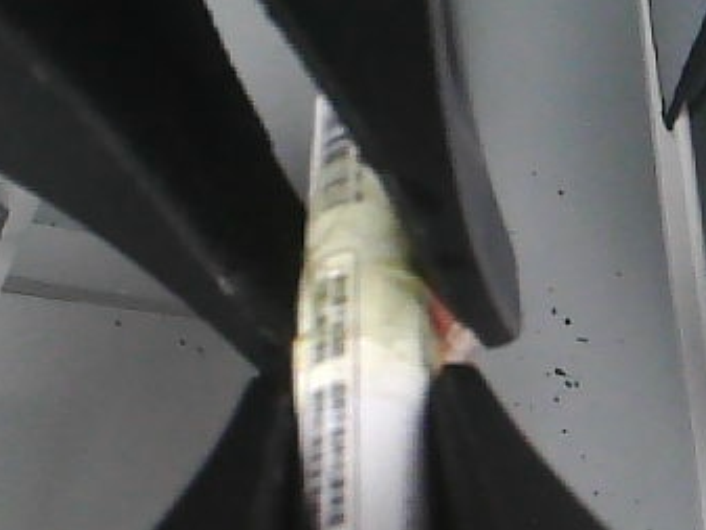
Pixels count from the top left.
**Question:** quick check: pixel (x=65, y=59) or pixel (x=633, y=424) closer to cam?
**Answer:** Pixel (x=65, y=59)

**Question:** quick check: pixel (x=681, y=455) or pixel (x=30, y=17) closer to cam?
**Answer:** Pixel (x=30, y=17)

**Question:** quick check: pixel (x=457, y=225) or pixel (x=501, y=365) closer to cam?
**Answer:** Pixel (x=457, y=225)

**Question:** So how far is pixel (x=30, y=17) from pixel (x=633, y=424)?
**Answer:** 41.4 inches

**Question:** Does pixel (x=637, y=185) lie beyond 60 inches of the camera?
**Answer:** No

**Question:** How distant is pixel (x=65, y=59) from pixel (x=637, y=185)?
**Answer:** 43.5 inches

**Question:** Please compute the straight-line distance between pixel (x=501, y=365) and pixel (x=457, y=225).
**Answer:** 40.1 inches

